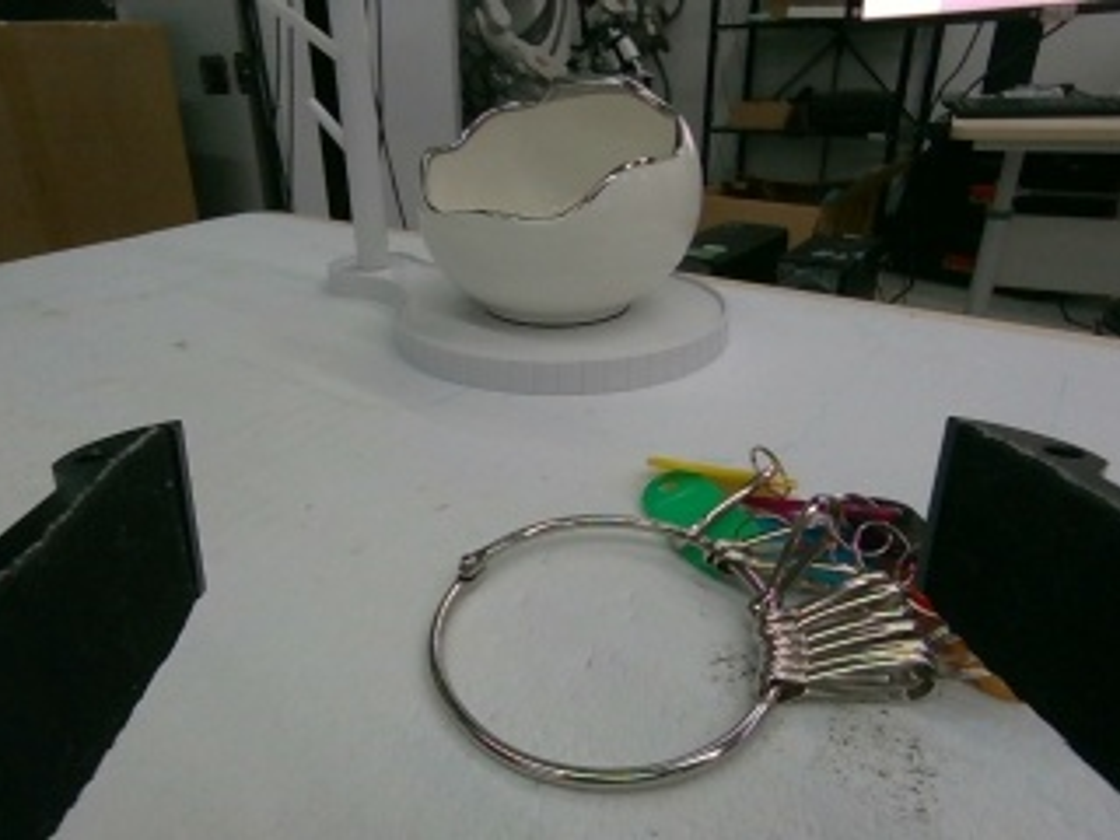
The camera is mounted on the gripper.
Query: What does the white bowl near column 572, row 218 measure across? In cm, please. A rough figure will do. Digits only.
Result: 12
Query: The white bowl near column 572, row 218 is how far from the camera? In cm, please. A rough figure will do. Digits only.
Result: 31
